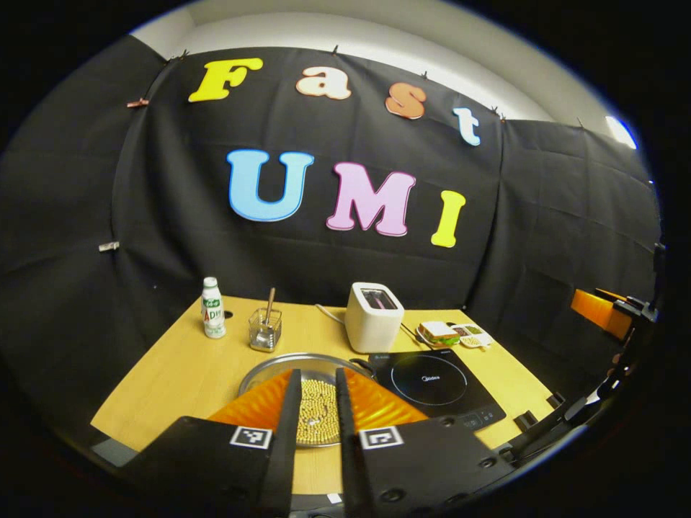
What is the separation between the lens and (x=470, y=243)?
44.14 inches

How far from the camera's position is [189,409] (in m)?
0.287

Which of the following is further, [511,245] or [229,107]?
[511,245]

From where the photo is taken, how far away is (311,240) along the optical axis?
0.933m

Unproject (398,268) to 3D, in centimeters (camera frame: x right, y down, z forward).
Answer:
(24.8, 4.8, 106.4)

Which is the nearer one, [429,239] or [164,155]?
[164,155]

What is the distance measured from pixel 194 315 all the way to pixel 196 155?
70.1 cm

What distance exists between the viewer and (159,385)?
30.8cm

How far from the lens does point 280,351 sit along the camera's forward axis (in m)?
0.585

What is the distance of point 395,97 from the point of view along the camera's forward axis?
31.38 inches

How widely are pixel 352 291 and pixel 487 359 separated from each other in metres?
0.551

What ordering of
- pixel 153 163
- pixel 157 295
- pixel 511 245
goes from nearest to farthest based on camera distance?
1. pixel 153 163
2. pixel 157 295
3. pixel 511 245

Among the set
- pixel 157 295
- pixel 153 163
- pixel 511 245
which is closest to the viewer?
pixel 153 163

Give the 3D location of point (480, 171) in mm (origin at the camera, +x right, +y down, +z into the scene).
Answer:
(728, -529, 1002)

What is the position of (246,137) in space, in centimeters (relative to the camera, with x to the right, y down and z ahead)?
(-37.4, -54.7, 73.4)

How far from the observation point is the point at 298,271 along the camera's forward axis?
96.2 centimetres

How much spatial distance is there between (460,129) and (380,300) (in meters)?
1.049

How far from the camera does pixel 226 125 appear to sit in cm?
69.4

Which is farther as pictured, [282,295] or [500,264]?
[500,264]

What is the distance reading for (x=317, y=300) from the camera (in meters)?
1.024

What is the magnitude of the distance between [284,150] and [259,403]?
0.915 m

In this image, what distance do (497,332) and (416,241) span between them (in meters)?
0.828

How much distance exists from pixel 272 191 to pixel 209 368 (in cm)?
72.2
